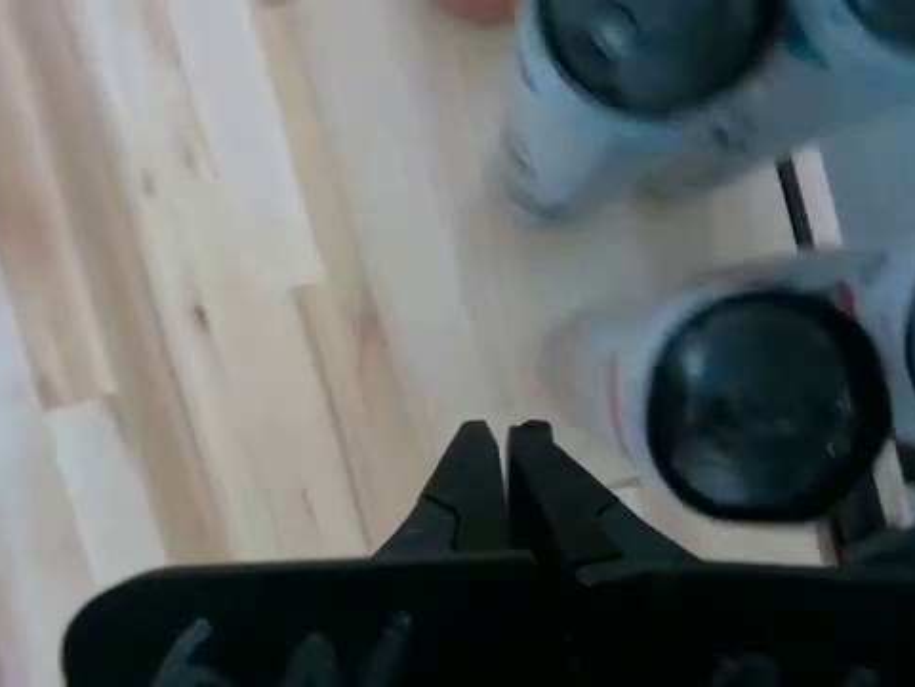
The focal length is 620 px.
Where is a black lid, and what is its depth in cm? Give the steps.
Location: (767, 409)
Edge pixels: (649, 406), (889, 406)
Span in pixels = 889 - 649 = 240 px
True span ≈ 5.0 cm
Distance from the camera = focal length * true span / span in pixels = 620 * 5.0 / 240 = 12.9 cm
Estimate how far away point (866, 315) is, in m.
0.144
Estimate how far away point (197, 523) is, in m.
0.335
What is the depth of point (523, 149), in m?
0.198
